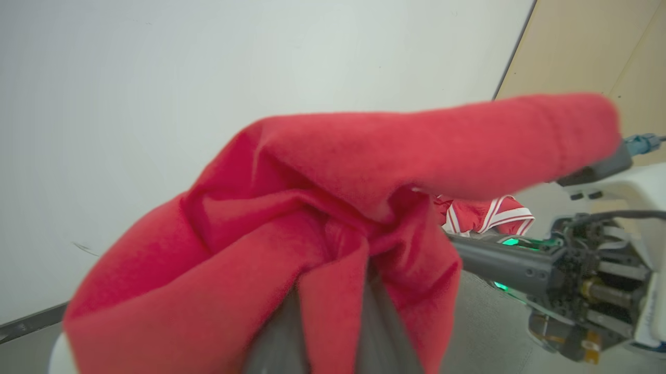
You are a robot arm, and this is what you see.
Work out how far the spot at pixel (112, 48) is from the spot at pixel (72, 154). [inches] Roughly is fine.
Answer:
8 in.
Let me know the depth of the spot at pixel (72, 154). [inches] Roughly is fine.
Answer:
17 in.
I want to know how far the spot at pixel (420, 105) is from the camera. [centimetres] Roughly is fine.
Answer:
111 cm.
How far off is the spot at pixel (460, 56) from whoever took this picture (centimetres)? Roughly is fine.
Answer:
113 cm.
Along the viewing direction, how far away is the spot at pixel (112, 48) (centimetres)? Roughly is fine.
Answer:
40 cm.
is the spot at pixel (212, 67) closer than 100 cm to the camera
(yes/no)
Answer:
Yes.
